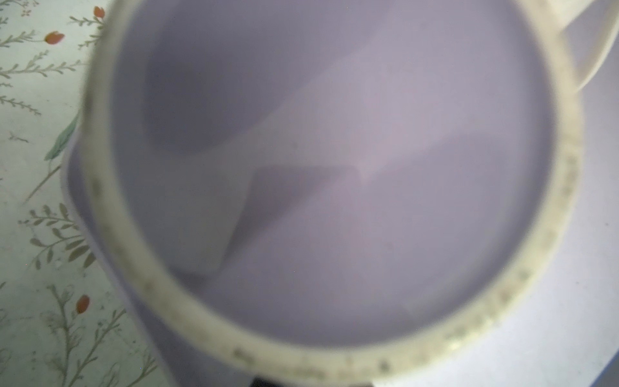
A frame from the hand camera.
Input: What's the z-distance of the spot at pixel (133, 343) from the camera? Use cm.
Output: 10.7 cm
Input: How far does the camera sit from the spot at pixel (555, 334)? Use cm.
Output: 12.1 cm
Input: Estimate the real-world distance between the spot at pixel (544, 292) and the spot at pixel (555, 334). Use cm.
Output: 2.1 cm
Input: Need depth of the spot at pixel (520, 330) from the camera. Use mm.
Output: 120 mm
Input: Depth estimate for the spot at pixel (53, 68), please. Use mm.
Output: 123 mm
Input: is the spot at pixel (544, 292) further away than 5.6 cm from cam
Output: yes
